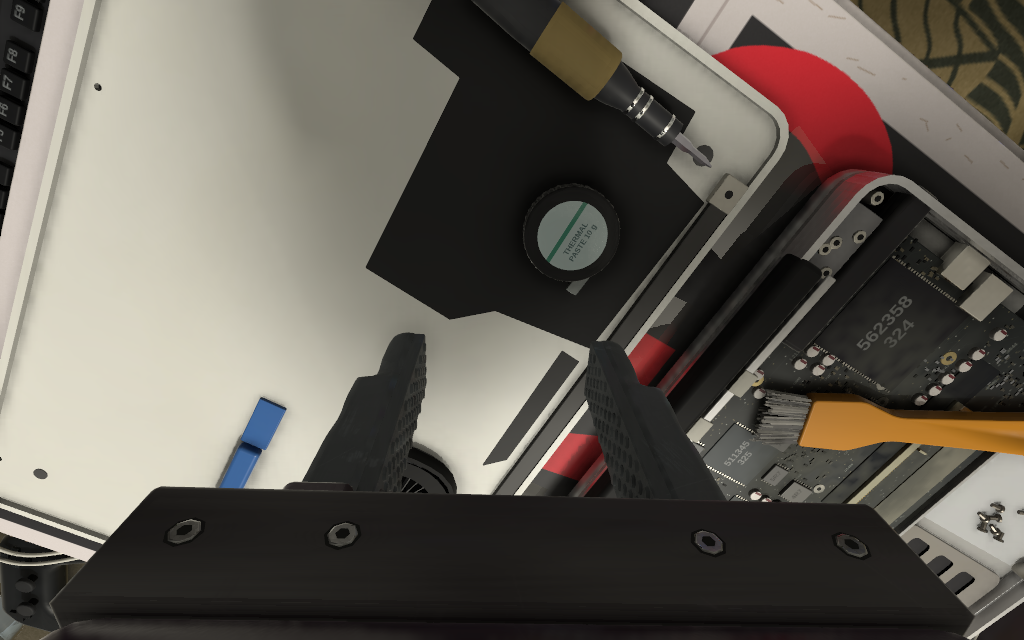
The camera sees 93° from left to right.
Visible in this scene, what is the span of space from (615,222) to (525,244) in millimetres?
33

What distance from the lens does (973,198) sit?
0.625ft

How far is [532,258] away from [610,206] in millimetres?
33

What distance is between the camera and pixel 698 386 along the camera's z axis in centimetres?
19.3

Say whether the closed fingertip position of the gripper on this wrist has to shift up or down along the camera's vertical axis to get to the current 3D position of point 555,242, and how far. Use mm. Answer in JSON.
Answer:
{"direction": "up", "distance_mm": 42}

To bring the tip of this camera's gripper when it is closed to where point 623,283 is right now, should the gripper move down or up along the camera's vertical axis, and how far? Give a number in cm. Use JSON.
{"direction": "up", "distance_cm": 2.9}

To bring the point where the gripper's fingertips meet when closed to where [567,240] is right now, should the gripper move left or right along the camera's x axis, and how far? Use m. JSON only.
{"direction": "right", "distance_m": 0.021}

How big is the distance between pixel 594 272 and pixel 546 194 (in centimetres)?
3.3

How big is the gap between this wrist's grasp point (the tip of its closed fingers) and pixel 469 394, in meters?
0.060

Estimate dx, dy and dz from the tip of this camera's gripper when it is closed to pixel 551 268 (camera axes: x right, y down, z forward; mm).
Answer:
(16, -33, 15)

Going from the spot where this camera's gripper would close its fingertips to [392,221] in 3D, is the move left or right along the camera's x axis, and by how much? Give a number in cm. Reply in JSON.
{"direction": "left", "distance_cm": 4.4}

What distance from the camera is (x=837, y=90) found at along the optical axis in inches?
6.86

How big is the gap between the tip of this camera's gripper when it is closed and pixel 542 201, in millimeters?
57

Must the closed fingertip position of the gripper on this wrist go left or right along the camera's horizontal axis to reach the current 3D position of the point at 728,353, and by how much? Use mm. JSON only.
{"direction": "right", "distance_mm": 85}

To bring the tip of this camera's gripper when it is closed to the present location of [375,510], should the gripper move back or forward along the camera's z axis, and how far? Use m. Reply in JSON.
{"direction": "back", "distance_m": 0.093}

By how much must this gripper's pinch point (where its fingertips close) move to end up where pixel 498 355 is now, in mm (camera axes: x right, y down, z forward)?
(-4, 1, 47)

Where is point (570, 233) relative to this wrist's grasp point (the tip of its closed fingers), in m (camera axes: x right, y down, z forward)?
(0.022, -0.045, 0.010)

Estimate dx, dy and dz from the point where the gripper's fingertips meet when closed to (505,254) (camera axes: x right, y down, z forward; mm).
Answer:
(-1, -40, 29)

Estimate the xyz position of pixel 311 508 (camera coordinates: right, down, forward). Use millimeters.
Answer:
(-29, 27, 70)

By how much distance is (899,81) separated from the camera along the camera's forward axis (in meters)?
0.174
